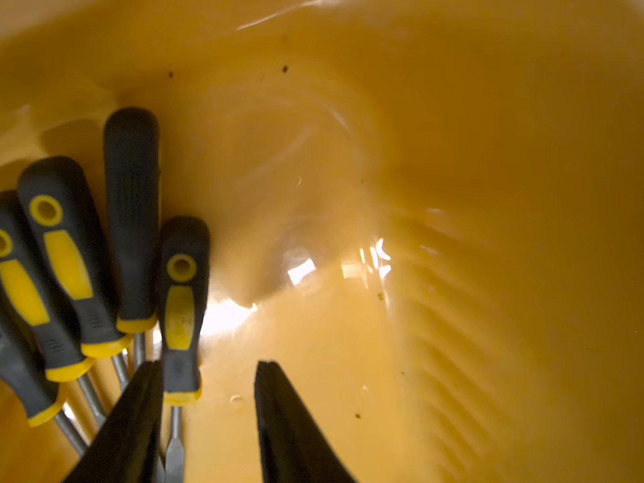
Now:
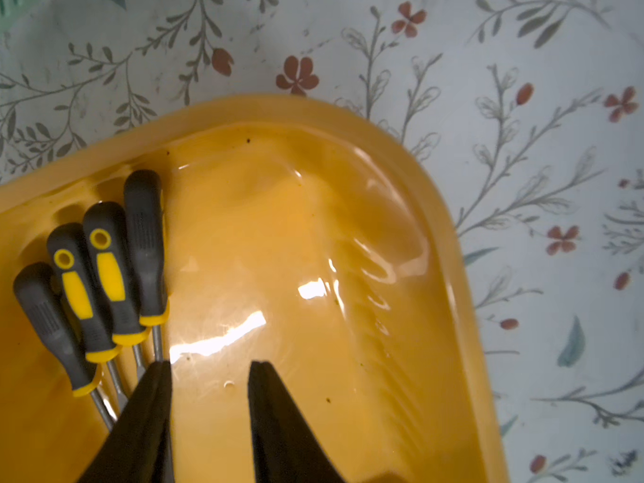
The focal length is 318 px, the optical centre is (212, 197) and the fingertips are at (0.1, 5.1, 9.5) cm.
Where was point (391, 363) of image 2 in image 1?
[451, 372]
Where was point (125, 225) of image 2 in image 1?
[93, 188]
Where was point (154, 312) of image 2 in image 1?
[139, 313]
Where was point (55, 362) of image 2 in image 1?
out of view
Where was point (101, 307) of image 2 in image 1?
[60, 308]
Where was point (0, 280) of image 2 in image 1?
out of view
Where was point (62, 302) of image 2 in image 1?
[2, 300]
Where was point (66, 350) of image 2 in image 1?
[14, 365]
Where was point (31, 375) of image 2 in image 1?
out of view
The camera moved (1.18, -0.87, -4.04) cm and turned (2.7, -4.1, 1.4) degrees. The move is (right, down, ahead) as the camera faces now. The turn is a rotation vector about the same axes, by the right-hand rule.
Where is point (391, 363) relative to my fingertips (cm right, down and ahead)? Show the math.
Match in image 1: (451, 372)
Lens distortion: small
With the camera's turn undone = (451, 372) rotated by (-2.7, 4.1, -1.4) degrees = (501, 397)
Shift in x = 501 − 391 = 110 px
Pixels from centre = 501 − 212 = 289 px
Depth = (focal length × move right − pixels from centre × move ahead) / shift = (318 × 1.18 − 289 × (-4.04)) / 110 = (375.24 − (-1167.56)) / 110 = 1542.8 / 110 = 14.0 cm
Right of the camera ≈ 7.9 cm
Down from the camera ≈ 6.8 cm
From the fingertips = (right, down, depth) − fingertips = (7.9, 6.8, 14.0) − (0.1, 5.1, 9.5) = (7.8, 1.7, 4.5) cm
Is that point where the fingertips would close? no
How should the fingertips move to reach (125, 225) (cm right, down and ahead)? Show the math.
Match in image 1: (93, 188)
Lens distortion: small, but non-square pixels can throw off triangulation
Depth ≈ 13.0 cm
Right of the camera = (x − centre x) × depth / focal length = (125 − 212) × 13.0 / 318 = -3.6 cm
Down from the camera = (y − centre y) × depth / focal length = (225 − 197) × 13.0 / 318 = 1.1 cm
From the fingertips = (right, down, depth) − fingertips = (-3.6, 1.1, 13.0) − (0.1, 5.1, 9.5) = (-3.7, -4.0, 3.5) cm
Is that point where the fingertips would close? no
